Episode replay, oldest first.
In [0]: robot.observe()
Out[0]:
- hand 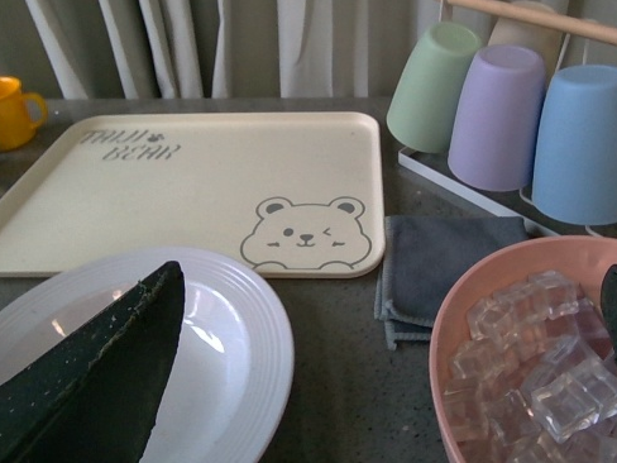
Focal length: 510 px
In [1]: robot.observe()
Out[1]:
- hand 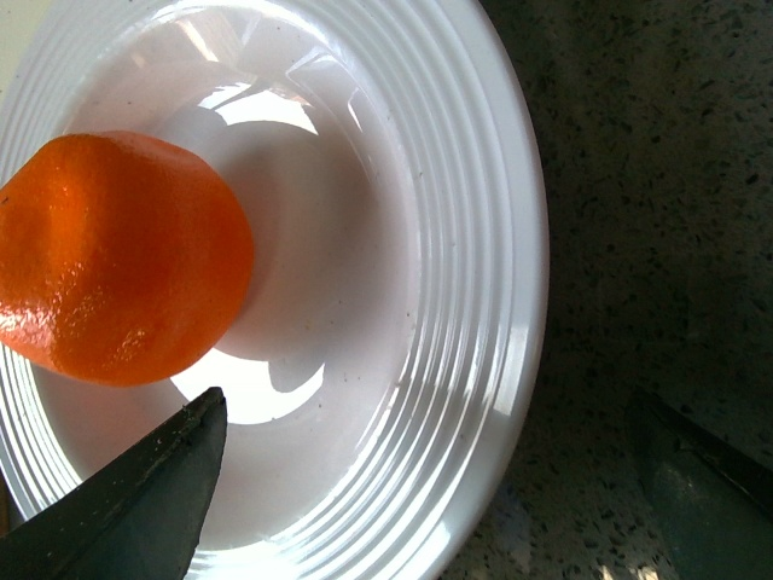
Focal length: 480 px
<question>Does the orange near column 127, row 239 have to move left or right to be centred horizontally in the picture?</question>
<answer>Right</answer>
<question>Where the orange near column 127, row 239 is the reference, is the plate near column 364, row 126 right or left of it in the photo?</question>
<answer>Right</answer>
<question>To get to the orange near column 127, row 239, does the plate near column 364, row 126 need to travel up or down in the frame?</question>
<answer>Down</answer>
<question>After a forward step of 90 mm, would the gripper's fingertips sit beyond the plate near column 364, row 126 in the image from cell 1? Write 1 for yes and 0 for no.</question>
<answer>1</answer>
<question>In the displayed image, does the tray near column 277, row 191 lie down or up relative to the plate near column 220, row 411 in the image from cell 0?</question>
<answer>Up</answer>
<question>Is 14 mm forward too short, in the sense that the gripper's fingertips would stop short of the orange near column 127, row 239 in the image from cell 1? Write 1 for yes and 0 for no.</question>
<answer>1</answer>
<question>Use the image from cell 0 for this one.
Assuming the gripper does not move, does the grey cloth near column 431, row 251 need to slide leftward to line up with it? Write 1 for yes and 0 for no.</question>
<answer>1</answer>
